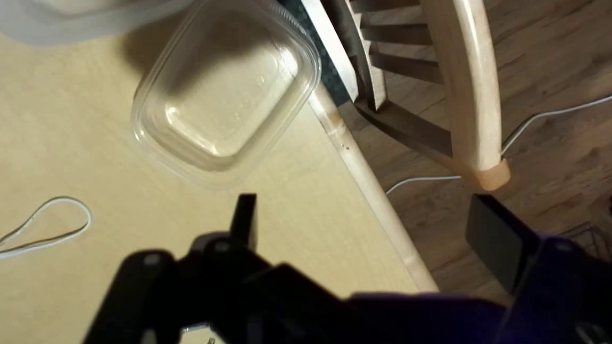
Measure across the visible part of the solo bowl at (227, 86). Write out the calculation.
Actual span ≈ 16.9 cm
Edge pixels: (166, 45), (286, 128)
Span in pixels = √((286 - 166)² + (128 - 45)²) = 146 px
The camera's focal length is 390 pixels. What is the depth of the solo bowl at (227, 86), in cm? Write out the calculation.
Distance = focal length · actual span / span in pixels = 390 · 16.9 / 146 = 45.1 cm
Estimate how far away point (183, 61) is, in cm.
45.8
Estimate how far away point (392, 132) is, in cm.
62.6
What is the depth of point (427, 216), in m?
1.42
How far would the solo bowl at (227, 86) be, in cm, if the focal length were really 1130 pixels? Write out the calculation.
Distance = focal length · actual span / span in pixels = 1130 · 16.9 / 146 = 130.8 cm
